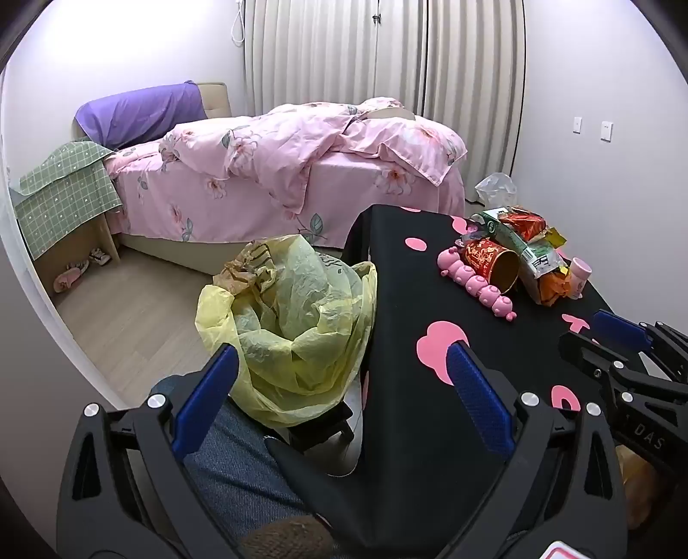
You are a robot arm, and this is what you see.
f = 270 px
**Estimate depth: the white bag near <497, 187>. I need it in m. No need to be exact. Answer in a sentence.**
The white bag near <497, 187> sits 1.65 m from the camera.

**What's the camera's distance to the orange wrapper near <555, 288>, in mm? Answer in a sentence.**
From the viewpoint of this photo, the orange wrapper near <555, 288> is 309 mm away.

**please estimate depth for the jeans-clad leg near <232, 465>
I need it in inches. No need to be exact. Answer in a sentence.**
The jeans-clad leg near <232, 465> sits 7 in from the camera.

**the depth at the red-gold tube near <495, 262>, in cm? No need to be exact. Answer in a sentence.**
From the lens, the red-gold tube near <495, 262> is about 32 cm away.

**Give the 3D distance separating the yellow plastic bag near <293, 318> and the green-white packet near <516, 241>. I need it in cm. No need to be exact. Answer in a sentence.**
The segment joining the yellow plastic bag near <293, 318> and the green-white packet near <516, 241> has a length of 34 cm.

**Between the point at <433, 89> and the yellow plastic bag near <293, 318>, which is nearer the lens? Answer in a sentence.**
Between the yellow plastic bag near <293, 318> and the point at <433, 89>, the one that comes first in depth is the yellow plastic bag near <293, 318>.

